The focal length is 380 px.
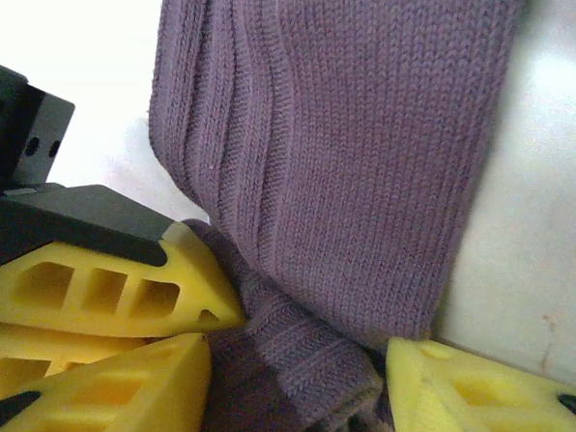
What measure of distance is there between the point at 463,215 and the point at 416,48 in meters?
0.034

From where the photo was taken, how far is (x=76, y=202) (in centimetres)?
9.4

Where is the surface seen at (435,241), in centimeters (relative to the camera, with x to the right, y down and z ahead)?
(3.2, 0.5, 8.1)

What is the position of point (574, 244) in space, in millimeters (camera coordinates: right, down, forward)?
(50, 5, 66)

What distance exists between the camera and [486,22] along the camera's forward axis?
63 mm

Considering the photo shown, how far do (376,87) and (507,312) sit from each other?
5.4 centimetres

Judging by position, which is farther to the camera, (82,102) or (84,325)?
(82,102)

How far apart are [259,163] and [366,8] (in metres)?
0.042

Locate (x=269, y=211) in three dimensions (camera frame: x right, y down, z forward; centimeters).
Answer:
(-0.5, -0.1, 9.8)

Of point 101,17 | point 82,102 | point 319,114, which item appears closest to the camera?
point 319,114

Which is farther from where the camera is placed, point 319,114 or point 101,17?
point 101,17

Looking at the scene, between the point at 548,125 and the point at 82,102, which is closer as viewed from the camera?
the point at 548,125

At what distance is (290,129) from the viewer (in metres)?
0.089

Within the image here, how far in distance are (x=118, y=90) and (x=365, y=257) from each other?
0.148 m

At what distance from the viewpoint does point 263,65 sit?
0.287ft

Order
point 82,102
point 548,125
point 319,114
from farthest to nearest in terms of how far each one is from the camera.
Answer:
1. point 82,102
2. point 319,114
3. point 548,125

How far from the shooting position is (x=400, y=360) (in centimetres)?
8.1

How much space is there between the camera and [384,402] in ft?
0.317

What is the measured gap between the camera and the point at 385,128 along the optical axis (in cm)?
7.7

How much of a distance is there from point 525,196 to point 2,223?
10.2 cm

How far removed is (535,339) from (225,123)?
85 mm

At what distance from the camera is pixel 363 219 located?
86mm

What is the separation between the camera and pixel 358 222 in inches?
3.41
